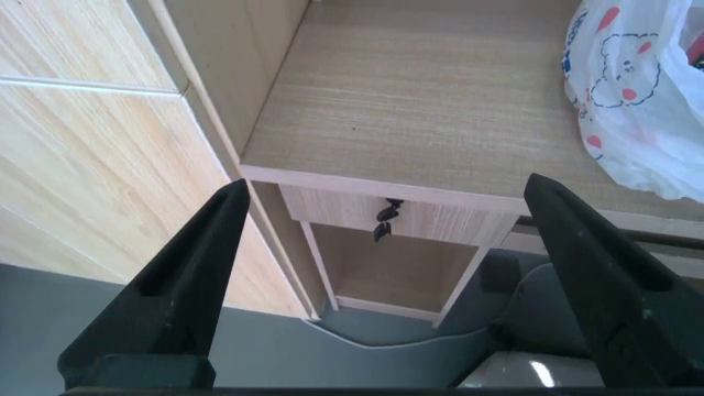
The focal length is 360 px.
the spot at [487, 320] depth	39 in
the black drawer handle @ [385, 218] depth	17 in
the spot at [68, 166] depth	17 in
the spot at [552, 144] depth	16 in
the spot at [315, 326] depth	40 in
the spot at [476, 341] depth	38 in
